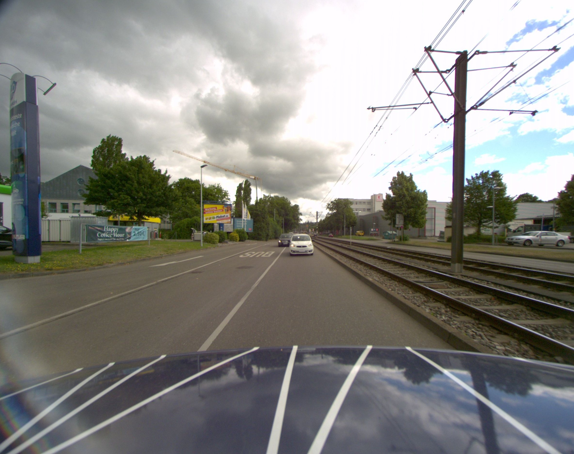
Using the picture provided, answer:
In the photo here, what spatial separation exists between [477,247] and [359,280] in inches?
836

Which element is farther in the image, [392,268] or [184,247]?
[184,247]

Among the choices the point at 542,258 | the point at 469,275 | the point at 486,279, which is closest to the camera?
the point at 486,279

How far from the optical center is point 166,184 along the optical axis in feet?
72.4

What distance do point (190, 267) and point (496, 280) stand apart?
1254 centimetres

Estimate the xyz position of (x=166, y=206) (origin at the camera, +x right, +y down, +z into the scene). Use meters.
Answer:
(-12.32, -2.10, 23.25)

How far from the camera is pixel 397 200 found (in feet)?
113

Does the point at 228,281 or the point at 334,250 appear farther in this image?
the point at 334,250

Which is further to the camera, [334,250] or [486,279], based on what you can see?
[334,250]

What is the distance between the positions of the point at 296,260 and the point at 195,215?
39.3 meters

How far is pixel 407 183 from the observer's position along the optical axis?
35036mm

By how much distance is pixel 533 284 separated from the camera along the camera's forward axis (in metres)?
6.49

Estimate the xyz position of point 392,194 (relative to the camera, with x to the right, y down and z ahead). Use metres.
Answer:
(17.59, -5.30, 36.14)

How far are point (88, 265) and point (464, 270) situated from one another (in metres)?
15.7

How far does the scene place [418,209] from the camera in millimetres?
33410

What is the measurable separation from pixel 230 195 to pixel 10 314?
6598 centimetres

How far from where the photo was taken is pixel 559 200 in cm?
3228

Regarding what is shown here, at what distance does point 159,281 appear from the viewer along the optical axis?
8266 mm

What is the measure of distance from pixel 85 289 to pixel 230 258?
28.3ft

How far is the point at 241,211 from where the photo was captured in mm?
45749

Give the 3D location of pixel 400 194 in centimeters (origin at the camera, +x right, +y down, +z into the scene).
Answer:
(1791, -510, 3408)

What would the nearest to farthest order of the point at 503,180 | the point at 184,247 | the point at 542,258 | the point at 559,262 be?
1. the point at 559,262
2. the point at 542,258
3. the point at 184,247
4. the point at 503,180

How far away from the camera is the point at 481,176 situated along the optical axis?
1023 inches
